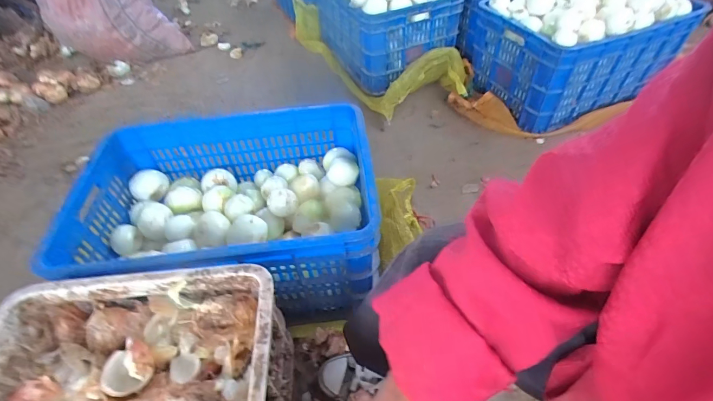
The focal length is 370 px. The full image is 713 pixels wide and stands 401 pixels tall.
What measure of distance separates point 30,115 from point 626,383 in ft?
3.986

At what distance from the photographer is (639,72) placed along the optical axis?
0.891 m

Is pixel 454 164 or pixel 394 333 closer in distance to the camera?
pixel 394 333

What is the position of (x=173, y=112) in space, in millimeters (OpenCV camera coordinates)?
(-523, -251, 1056)

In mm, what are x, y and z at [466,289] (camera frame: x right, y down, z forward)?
(77, 62, 259)

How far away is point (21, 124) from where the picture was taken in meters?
0.896

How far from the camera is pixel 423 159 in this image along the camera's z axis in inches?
37.92

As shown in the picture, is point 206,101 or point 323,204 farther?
point 206,101

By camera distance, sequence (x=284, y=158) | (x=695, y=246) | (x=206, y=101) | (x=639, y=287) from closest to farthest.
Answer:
1. (x=695, y=246)
2. (x=639, y=287)
3. (x=284, y=158)
4. (x=206, y=101)

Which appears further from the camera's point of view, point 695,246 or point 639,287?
point 639,287

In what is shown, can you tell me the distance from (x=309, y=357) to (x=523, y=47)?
31.53 inches

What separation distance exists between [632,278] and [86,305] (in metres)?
0.575

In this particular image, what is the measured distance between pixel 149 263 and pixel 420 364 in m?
0.411

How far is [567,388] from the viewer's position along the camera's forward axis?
30.9 cm

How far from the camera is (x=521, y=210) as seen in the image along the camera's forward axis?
0.809 ft

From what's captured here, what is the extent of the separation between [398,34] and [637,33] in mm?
519

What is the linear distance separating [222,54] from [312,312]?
2.596ft

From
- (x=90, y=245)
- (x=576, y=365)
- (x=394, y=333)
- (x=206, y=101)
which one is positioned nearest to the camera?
(x=394, y=333)

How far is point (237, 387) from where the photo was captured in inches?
16.16

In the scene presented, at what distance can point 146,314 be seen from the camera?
46.7cm

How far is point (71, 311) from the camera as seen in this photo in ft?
1.542

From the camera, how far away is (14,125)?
88.8cm

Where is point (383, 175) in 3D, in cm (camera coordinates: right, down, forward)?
(6.6, -5.9, 89.3)
